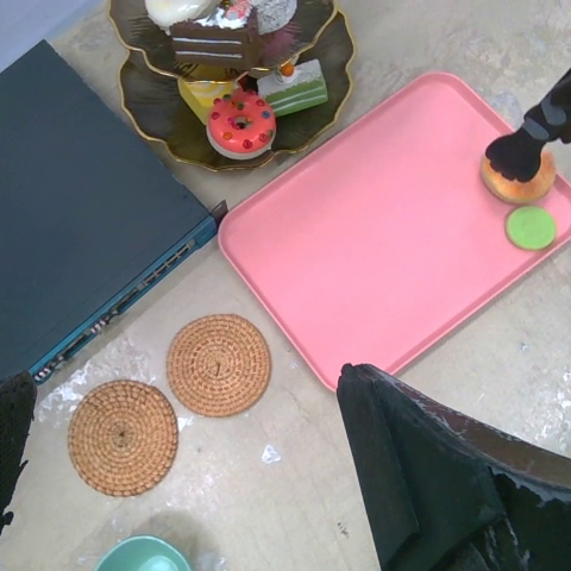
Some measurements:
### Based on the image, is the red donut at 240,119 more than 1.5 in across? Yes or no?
Yes.

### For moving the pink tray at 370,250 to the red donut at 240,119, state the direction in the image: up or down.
Up.

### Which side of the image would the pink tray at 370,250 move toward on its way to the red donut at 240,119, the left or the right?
Left.

